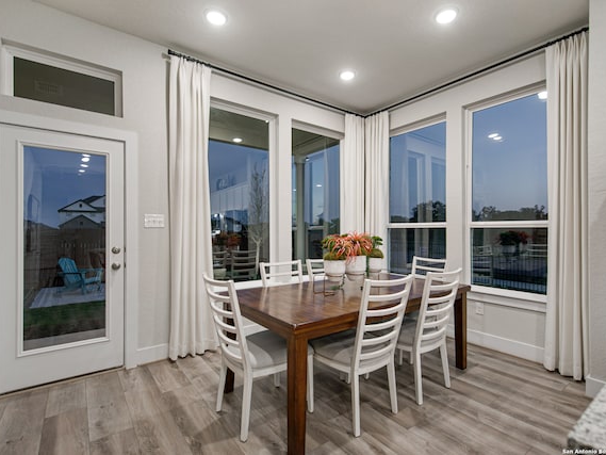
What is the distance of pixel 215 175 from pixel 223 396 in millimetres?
2211

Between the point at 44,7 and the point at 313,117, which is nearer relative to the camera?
the point at 44,7

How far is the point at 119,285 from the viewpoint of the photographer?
284cm

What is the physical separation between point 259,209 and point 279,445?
256 cm

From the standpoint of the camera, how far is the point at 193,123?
3.16m

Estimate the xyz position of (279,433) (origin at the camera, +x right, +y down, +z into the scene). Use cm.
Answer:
(-14, 125, 191)

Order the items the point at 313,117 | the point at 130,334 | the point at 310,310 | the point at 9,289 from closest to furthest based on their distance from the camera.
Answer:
1. the point at 310,310
2. the point at 9,289
3. the point at 130,334
4. the point at 313,117

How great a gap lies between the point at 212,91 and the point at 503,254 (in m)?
3.53

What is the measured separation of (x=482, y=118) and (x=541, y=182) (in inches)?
37.9

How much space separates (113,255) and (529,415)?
3.41m

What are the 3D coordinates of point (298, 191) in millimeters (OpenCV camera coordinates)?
(-52, -490, 4270)

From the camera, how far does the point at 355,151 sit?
14.9 feet

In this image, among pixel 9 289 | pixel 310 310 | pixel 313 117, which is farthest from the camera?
pixel 313 117

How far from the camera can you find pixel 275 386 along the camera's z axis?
8.21 ft

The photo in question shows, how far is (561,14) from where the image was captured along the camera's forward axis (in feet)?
8.12

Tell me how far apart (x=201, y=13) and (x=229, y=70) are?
874 mm

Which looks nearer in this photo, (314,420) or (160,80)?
(314,420)

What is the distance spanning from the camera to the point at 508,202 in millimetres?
3236

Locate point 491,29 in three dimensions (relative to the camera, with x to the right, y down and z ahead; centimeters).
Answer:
(164, -172, 268)

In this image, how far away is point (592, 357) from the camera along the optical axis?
2.25 meters

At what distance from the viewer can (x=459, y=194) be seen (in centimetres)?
352

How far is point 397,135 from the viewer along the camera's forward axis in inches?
174

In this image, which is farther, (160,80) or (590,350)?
(160,80)
